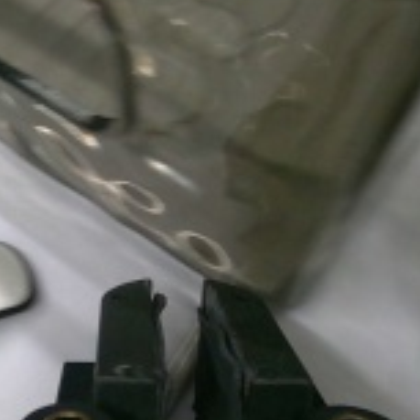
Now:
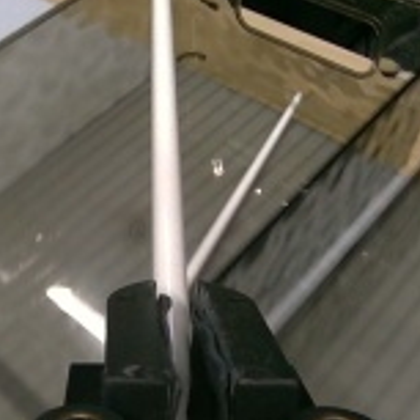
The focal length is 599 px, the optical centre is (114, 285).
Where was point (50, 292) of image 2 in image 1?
out of view
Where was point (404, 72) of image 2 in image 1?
out of view
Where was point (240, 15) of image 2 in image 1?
out of view
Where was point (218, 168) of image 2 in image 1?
out of view
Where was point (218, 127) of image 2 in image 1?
out of view
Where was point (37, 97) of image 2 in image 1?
out of view
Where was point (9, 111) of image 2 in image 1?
out of view
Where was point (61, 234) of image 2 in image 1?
out of view
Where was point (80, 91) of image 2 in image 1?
out of view
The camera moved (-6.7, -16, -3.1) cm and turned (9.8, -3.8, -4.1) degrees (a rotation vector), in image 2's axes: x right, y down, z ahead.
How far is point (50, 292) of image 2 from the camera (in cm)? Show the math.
Same point in image 1: out of view, so can't triangulate
Depth by eye ≈ 27.8 cm
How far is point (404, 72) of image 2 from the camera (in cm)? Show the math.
Same point in image 1: out of view, so can't triangulate
Depth by eye ≈ 27.7 cm
